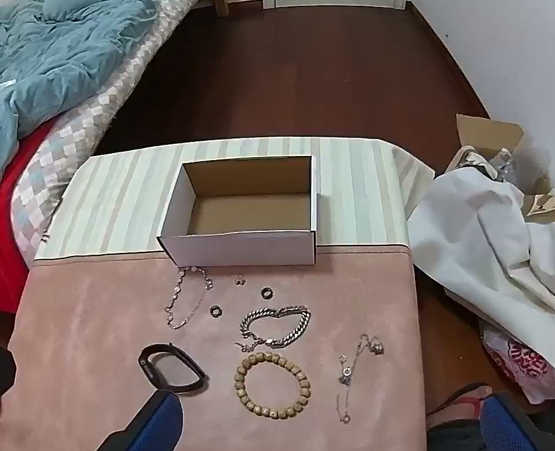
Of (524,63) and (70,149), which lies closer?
(70,149)

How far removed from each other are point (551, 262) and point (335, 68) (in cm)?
130.5

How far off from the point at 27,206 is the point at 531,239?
1.021 meters

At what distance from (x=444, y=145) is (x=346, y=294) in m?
1.038

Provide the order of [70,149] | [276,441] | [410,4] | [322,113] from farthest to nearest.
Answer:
[410,4] → [322,113] → [70,149] → [276,441]

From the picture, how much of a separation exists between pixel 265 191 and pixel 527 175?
80.7cm

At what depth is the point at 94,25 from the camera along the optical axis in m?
0.892

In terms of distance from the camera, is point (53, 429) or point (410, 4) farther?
point (410, 4)

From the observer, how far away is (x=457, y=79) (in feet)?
4.728

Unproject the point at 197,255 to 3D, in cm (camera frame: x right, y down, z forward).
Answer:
(-9.9, 3.5, 43.5)

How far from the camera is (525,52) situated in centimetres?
85.6

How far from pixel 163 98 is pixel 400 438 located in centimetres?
161.8

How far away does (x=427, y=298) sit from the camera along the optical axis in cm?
85.1

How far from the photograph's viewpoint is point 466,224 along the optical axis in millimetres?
794

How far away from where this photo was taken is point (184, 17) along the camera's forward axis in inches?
86.58

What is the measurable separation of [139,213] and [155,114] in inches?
43.04

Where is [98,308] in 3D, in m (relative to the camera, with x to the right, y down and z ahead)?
(-0.246, 0.101, 0.438)

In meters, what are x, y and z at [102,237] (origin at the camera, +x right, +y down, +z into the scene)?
(-0.271, 0.008, 0.510)

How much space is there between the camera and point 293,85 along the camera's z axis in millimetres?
1487

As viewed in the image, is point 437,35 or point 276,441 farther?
point 437,35

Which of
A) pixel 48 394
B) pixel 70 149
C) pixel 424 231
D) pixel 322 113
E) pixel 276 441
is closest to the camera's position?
pixel 276 441

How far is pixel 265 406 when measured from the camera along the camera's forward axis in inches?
13.57

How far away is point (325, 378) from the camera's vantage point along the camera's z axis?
356 millimetres
